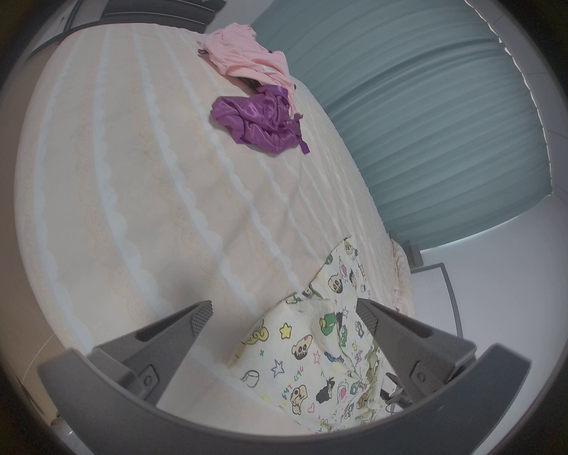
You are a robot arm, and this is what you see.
<question>Which is nearer to the camera, would you say: the spot at x=335, y=113 or the spot at x=156, y=256?</question>
<answer>The spot at x=156, y=256 is closer.</answer>
<question>between the spot at x=236, y=189 and the spot at x=155, y=307 which is further from camera</question>
<answer>The farther one is the spot at x=236, y=189.</answer>
<question>What's the range from the camera to the spot at x=350, y=290 (millimeters)?</question>
<answer>I'd estimate 339 millimetres.</answer>
<question>What depth does the camera see the spot at x=410, y=250 at (millimeters)?</question>
<answer>It's about 1403 millimetres away.</answer>
<question>For the log: distance between the spot at x=155, y=307 and the spot at x=335, y=113 (millimeters)?</question>
<answer>I get 1674 millimetres.</answer>
<question>how far apart the spot at x=352, y=132 and the spot at x=350, y=290
Measure in millimeters.</question>
<answer>Best guess: 1428 millimetres.</answer>
<question>What's the distance from my viewpoint to the spot at x=352, y=132 (millimeters)?</question>
<answer>1208 millimetres or so.</answer>
